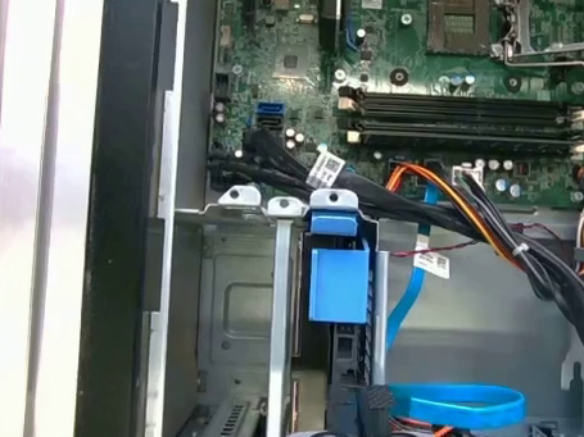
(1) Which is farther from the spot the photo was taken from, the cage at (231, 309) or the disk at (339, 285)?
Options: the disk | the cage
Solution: the cage
